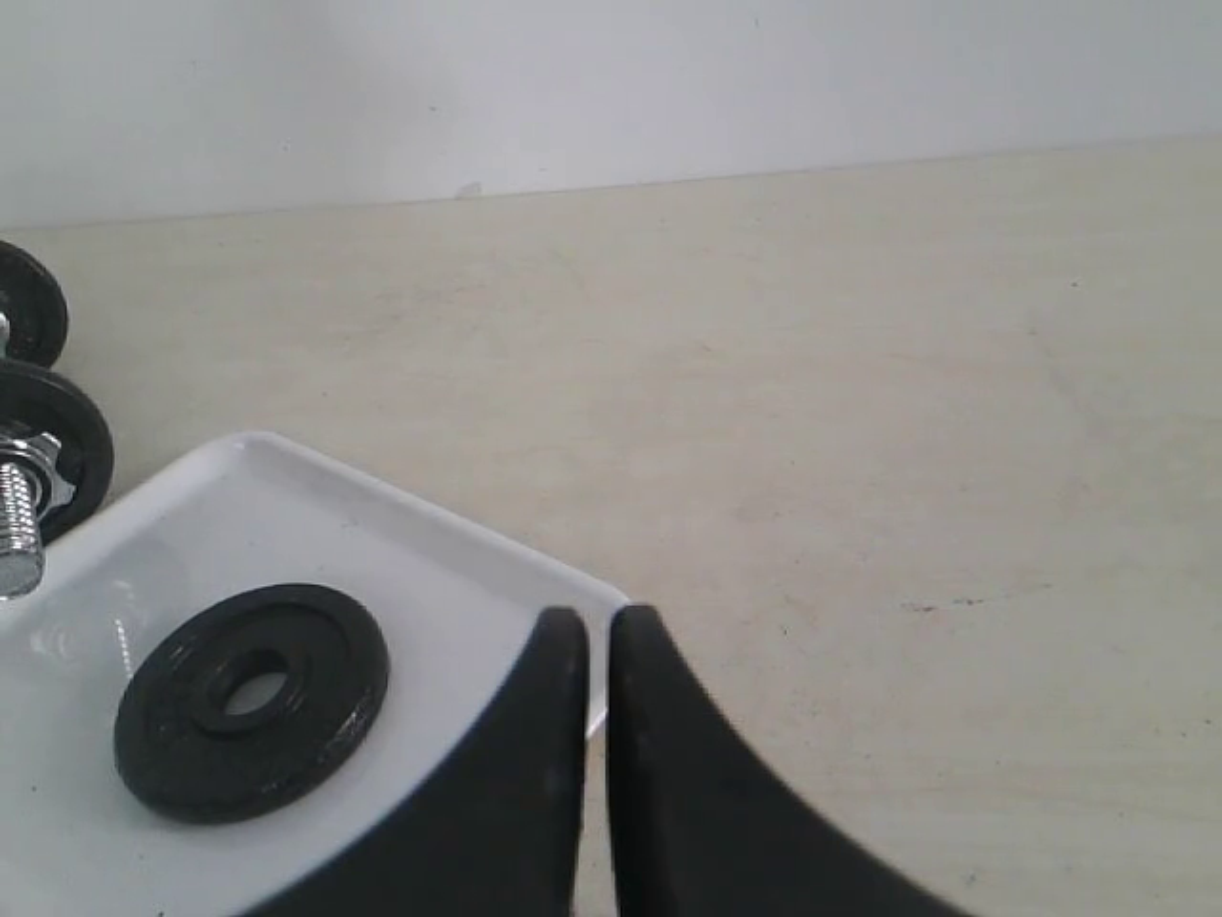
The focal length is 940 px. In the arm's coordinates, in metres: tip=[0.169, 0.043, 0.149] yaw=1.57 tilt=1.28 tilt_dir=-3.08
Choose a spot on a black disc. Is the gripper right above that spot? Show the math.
Black disc: at (205, 763)
Where the gripper would land: below the image
Offset right in the image ≈ -0.155 m
Offset up in the image ≈ 0.100 m
Image right, in the arm's axes = (cos(yaw), sin(yaw)) = (cos(1.57), sin(1.57)) = (0.001, 1.000)
Image up, in the arm's axes = (-sin(yaw), cos(yaw)) = (-1.000, 0.001)
Move = offset right * image right + offset up * image up = -0.155 * (0.001, 1.000) + 0.100 * (-1.000, 0.001) = (-0.100, -0.155) m
New position = tip + move = (0.169, 0.043) + (-0.100, -0.155) = (0.069, -0.112) m
Length of the move = sqrt((-0.100)^2 + (-0.155)^2) = 0.184 m
Lined up (within 0.02 m)? 0.184 >= 0.02, so no
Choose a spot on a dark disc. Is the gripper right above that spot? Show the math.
Dark disc: at (41, 400)
Where the gripper would land: below the image
Offset right in the image ≈ -0.258 m
Offset up in the image ≈ 0.248 m
Image right, in the arm's axes = (cos(yaw), sin(yaw)) = (cos(1.57), sin(1.57)) = (0.001, 1.000)
Image up, in the arm's axes = (-sin(yaw), cos(yaw)) = (-1.000, 0.001)
Move = offset right * image right + offset up * image up = -0.258 * (0.001, 1.000) + 0.248 * (-1.000, 0.001) = (-0.248, -0.258) m
New position = tip + move = (0.169, 0.043) + (-0.248, -0.258) = (-0.079, -0.215) m
Length of the move = sqrt((-0.248)^2 + (-0.258)^2) = 0.358 m
Lined up (within 0.02 m)? 0.358 >= 0.02, so no
